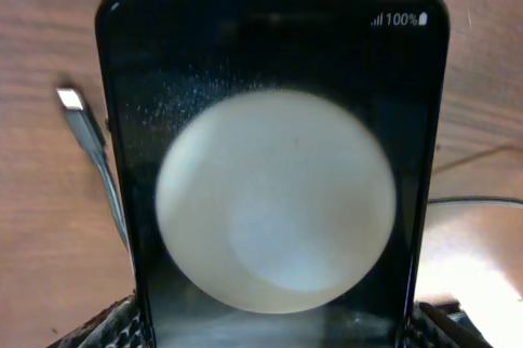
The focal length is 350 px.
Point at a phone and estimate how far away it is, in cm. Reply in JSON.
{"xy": [213, 64], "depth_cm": 7.0}
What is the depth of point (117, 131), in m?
0.073
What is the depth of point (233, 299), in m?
0.087
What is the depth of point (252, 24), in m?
0.069
